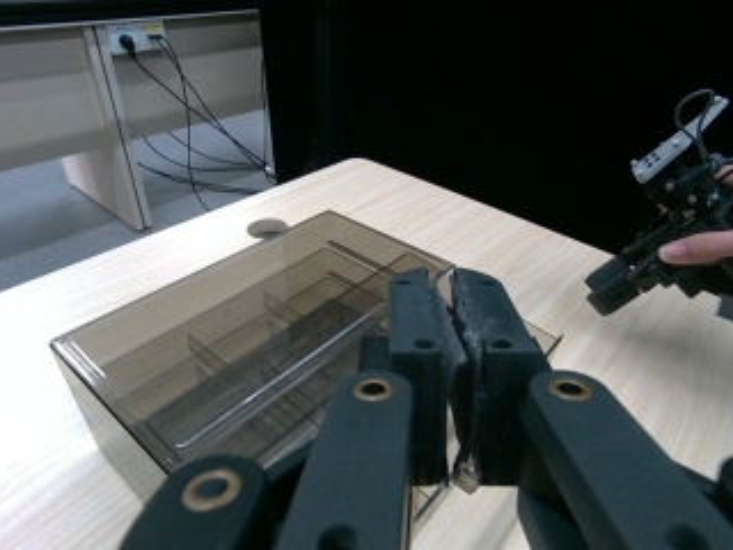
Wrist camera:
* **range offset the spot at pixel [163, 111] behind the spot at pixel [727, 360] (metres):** 1.29
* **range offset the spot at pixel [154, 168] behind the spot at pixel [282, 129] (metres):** 0.60
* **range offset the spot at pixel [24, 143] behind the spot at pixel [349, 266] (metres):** 1.02
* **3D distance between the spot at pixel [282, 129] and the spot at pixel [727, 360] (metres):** 1.47
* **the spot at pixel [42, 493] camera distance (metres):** 0.33
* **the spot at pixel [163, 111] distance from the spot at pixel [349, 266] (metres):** 1.56
